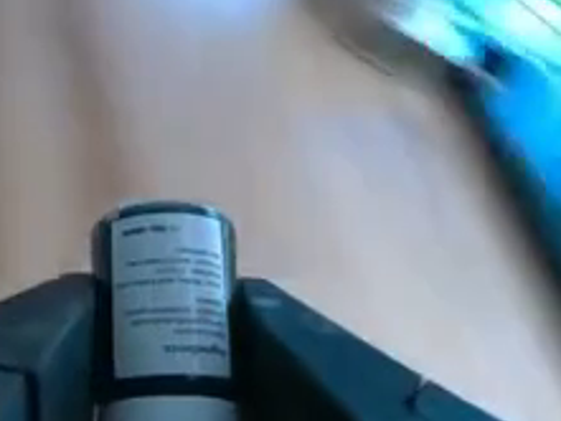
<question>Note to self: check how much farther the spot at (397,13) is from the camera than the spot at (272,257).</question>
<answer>The gap is 201 mm.</answer>
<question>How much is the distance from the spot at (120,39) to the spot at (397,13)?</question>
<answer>About 244 mm.</answer>
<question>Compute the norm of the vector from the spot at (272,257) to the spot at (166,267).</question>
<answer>Straight line: 267 mm.</answer>
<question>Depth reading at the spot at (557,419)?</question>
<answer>Depth: 459 mm.</answer>
